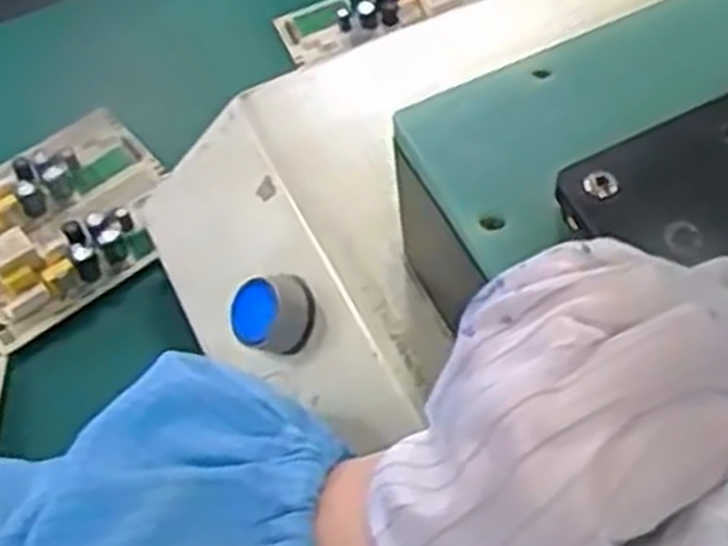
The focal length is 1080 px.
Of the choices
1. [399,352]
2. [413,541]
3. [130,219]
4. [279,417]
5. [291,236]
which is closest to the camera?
[413,541]

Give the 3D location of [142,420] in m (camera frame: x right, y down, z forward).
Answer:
(-0.066, 0.044, 0.329)

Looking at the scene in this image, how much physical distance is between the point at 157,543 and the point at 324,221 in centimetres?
16.0

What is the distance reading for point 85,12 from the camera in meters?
0.602

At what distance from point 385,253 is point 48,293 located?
171 mm

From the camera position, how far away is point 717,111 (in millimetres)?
309

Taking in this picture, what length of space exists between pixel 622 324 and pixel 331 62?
24.4cm

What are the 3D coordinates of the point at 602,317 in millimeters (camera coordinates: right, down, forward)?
(55, 10, 244)

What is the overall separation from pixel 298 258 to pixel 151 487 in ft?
0.440

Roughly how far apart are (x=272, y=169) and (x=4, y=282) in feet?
0.472

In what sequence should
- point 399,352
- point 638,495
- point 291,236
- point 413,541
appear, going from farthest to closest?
point 291,236
point 399,352
point 413,541
point 638,495

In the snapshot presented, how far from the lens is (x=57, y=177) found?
51.8 cm

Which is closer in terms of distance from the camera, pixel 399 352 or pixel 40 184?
pixel 399 352

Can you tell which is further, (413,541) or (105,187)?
(105,187)

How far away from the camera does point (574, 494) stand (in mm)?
231

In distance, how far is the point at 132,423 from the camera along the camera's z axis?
0.328 meters

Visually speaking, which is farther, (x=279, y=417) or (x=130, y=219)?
(x=130, y=219)

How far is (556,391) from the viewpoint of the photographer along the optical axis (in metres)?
0.238

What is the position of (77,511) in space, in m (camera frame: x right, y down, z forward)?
(-0.077, 0.064, 0.298)

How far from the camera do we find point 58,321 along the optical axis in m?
0.489

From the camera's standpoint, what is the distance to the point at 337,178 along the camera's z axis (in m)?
0.426

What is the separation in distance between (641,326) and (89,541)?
0.157 meters

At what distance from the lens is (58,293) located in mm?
489
